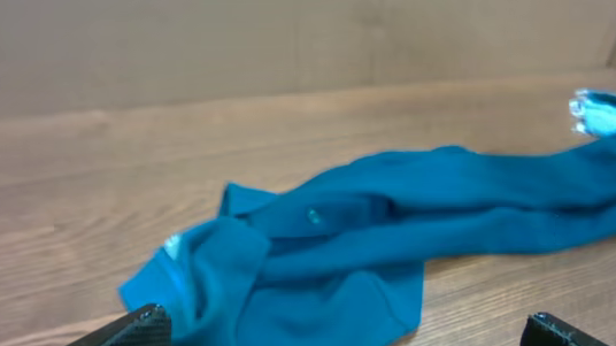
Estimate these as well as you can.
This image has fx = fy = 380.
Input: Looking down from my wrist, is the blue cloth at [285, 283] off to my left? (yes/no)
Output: Yes.
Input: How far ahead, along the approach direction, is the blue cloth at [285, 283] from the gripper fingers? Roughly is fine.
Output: 18 cm in the pointing direction.
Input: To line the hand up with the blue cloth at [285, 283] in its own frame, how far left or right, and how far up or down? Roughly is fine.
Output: The gripper should go 5 cm to the left and 13 cm down.
